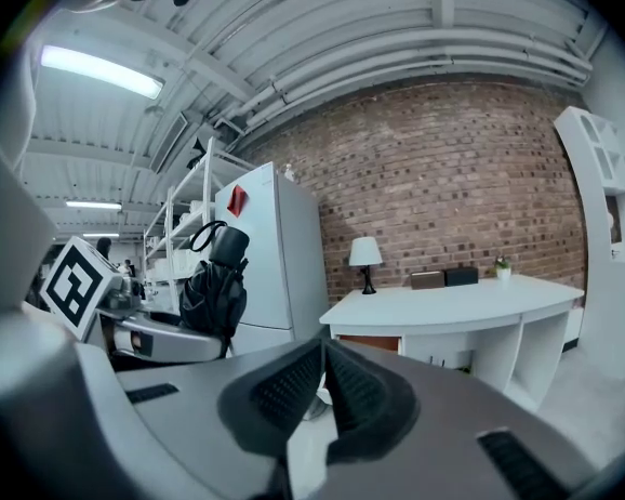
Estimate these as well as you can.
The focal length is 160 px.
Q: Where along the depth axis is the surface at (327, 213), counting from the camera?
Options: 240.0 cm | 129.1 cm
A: 129.1 cm
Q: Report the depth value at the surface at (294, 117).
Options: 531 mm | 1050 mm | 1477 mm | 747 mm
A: 1477 mm
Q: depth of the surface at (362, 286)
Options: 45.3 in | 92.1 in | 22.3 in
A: 45.3 in
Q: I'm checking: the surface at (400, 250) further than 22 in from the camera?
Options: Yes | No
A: Yes
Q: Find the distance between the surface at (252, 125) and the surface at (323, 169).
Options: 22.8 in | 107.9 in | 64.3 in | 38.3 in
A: 38.3 in
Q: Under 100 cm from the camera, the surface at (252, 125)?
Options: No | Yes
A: No
